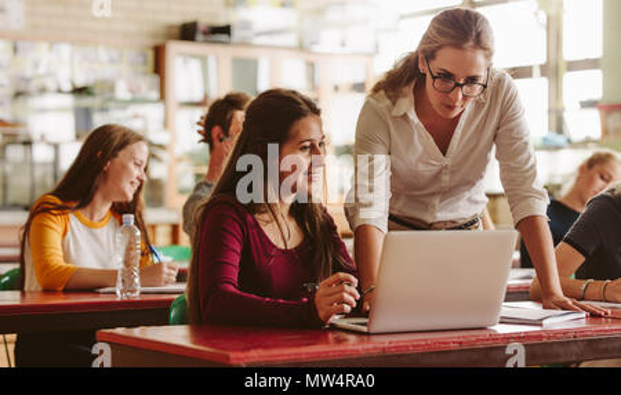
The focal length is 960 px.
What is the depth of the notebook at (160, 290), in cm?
292.6
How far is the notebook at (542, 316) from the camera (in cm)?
208.3
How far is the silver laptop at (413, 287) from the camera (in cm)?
181.0
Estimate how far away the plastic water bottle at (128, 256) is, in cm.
303.9
